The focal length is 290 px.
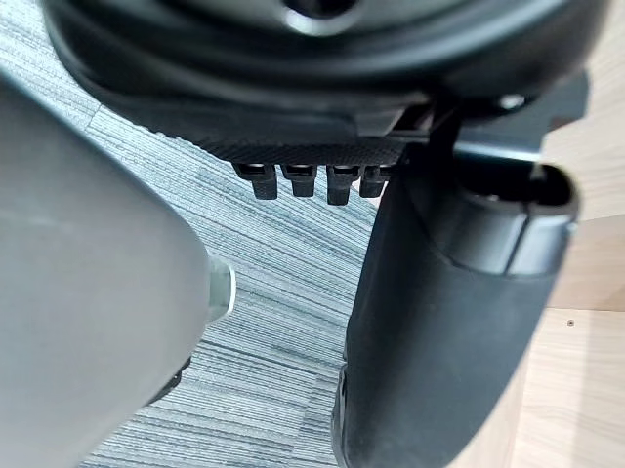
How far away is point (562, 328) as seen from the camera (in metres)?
0.573

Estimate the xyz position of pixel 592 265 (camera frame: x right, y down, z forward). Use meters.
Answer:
(0.377, 0.026, 0.412)

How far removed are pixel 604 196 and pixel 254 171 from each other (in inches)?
15.21

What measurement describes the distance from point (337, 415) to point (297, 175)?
0.094 metres

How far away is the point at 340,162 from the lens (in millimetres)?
82

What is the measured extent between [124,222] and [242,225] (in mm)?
446

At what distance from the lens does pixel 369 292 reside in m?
0.055

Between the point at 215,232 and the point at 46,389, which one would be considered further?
the point at 215,232

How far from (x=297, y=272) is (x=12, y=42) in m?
0.525

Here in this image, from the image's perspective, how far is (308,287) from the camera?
538 mm

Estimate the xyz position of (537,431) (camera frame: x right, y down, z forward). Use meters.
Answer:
(0.395, 0.344, 0.540)

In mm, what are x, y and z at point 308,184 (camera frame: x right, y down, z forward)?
(-9, -32, 147)

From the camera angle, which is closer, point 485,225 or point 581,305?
point 485,225

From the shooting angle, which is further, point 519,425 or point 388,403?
point 519,425

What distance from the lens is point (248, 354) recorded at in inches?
19.02

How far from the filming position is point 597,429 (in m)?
0.467

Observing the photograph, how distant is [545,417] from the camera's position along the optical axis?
0.538 metres

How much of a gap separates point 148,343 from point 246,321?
433 millimetres

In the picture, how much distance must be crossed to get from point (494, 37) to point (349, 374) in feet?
0.206

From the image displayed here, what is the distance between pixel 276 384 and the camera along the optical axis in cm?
49.6

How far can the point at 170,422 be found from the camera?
1.402 feet
